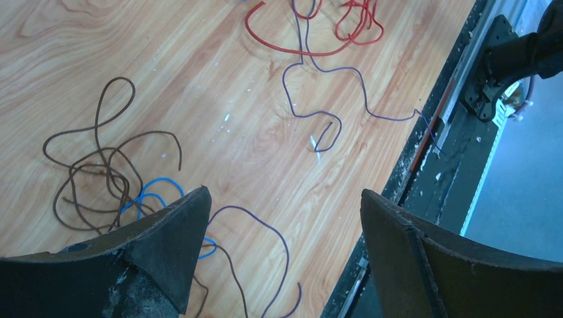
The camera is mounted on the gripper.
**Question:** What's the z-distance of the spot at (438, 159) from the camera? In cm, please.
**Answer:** Its depth is about 41.6 centimeters.

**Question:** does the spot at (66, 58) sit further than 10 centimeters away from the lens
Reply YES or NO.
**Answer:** YES

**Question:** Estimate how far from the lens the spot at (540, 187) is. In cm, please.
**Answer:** Approximately 52.9 centimeters.

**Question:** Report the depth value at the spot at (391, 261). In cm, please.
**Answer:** Estimated at 10.6 centimeters.

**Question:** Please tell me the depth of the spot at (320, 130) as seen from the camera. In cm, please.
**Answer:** 33.5 centimeters.

